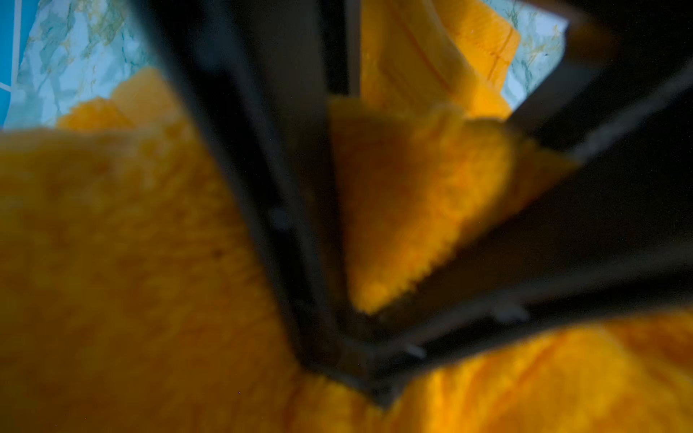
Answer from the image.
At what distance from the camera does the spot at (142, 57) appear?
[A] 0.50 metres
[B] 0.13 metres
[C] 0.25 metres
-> C
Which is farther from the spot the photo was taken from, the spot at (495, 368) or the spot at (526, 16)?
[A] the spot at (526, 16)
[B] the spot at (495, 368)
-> A
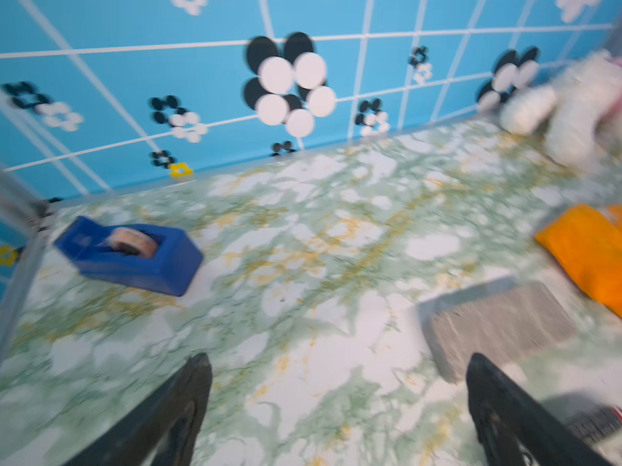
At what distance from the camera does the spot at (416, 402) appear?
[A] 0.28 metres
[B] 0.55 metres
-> A
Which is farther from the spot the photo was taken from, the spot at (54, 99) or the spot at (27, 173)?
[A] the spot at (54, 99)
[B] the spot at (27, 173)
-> B
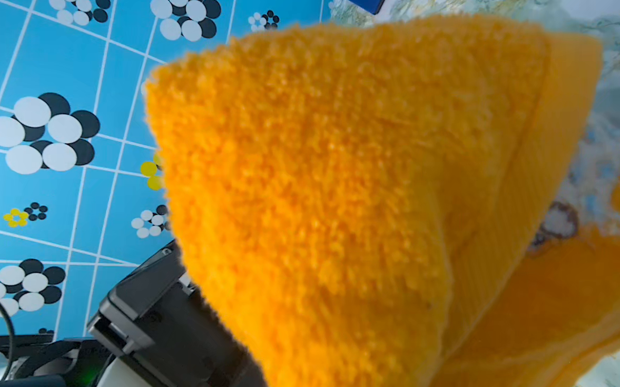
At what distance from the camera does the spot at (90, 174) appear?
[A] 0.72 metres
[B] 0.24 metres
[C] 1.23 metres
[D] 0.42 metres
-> A
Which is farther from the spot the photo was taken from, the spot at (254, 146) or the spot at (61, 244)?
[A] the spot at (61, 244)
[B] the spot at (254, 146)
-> A
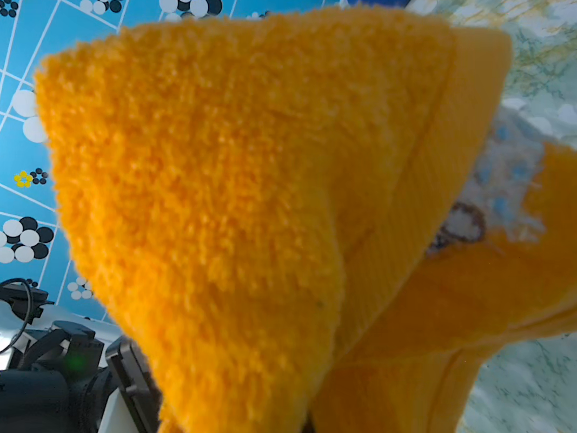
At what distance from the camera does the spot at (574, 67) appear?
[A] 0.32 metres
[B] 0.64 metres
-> A
